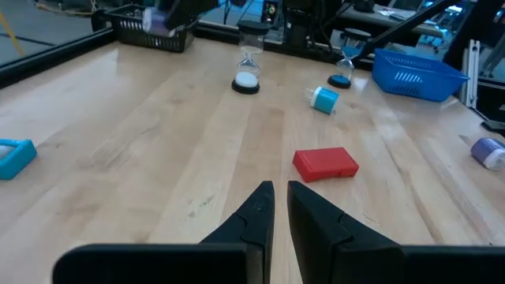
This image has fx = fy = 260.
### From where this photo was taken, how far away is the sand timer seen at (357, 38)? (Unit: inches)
Approximately 17.5 in.

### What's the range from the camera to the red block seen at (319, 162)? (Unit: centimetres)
It's roughly 26.3 cm from the lens.

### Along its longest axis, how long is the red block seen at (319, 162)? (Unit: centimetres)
Probably 6.4 cm.

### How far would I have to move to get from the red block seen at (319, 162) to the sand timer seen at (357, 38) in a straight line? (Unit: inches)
About 11.7 in apart.

